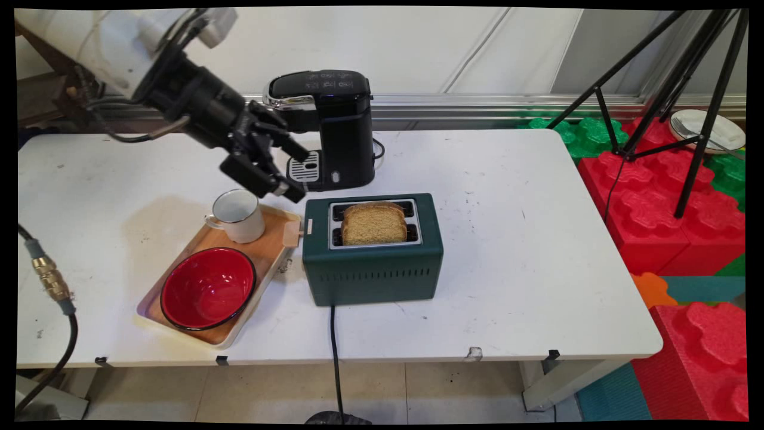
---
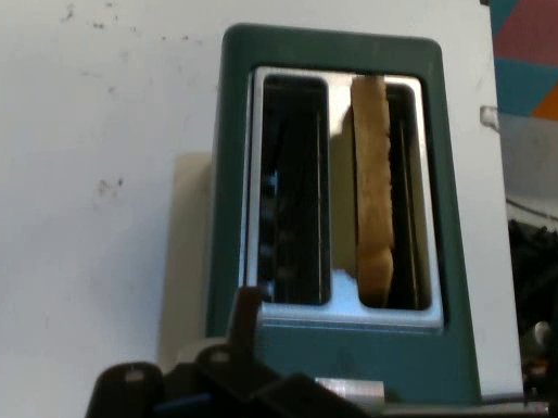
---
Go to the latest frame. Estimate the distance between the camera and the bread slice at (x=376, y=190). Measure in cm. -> 27.5
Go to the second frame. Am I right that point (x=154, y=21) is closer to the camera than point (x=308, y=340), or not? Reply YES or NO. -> NO
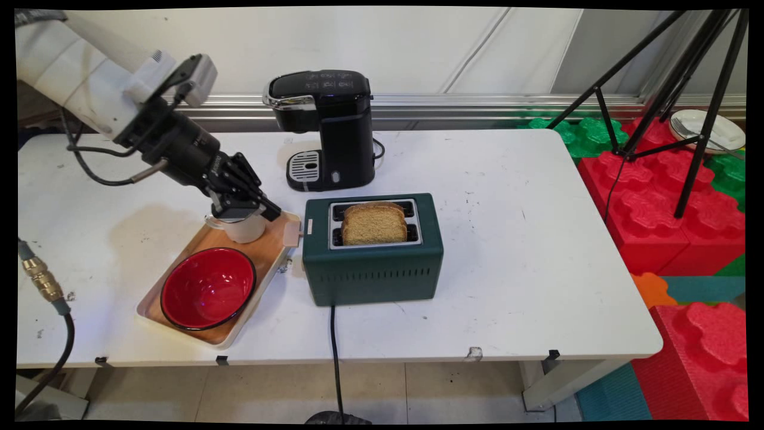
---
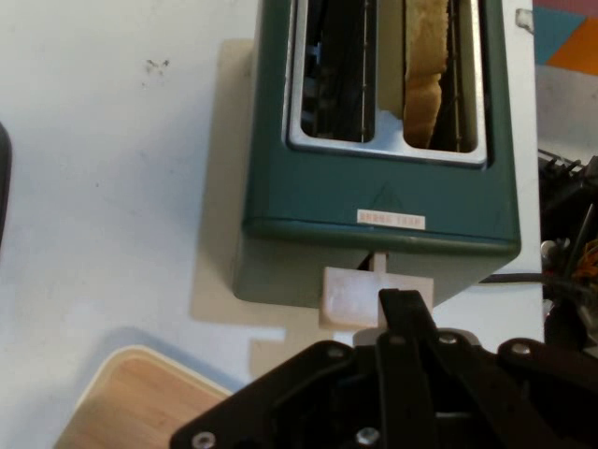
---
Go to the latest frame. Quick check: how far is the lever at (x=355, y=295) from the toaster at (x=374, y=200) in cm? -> 4.3
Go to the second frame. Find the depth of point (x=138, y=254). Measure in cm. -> 46.3
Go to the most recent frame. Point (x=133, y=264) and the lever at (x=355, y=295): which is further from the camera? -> point (x=133, y=264)
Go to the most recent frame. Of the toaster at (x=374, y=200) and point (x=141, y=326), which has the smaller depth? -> toaster at (x=374, y=200)
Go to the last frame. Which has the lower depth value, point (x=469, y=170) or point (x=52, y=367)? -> point (x=469, y=170)
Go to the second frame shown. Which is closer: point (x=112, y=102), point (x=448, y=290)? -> point (x=448, y=290)
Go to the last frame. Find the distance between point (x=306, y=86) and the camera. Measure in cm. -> 35.7
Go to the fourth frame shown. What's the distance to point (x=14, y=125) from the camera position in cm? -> 40.3
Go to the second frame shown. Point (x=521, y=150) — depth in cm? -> 119.2
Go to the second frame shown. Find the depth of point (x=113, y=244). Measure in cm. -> 46.4
